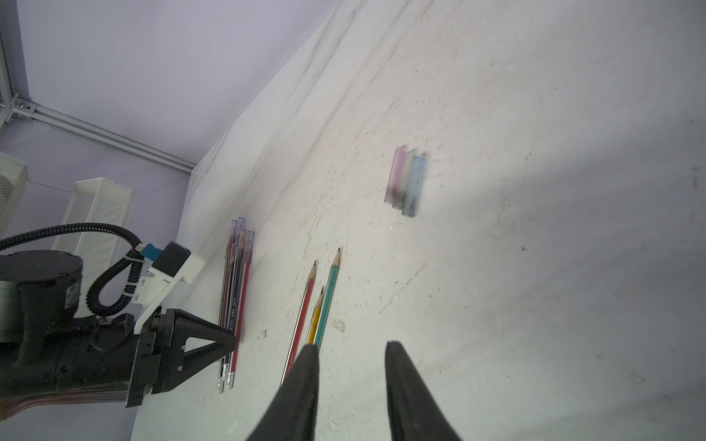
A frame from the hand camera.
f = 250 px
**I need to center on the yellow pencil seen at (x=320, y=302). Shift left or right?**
left

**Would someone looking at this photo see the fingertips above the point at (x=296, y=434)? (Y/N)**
Y

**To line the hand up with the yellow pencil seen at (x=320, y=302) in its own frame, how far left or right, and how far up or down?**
30 millimetres left, then 94 millimetres down

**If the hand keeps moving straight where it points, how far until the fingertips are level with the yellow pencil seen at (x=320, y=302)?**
121 millimetres

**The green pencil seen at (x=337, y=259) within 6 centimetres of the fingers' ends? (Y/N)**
N

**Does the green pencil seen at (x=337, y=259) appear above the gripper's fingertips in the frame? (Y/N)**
Y

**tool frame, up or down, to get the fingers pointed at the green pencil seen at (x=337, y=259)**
down

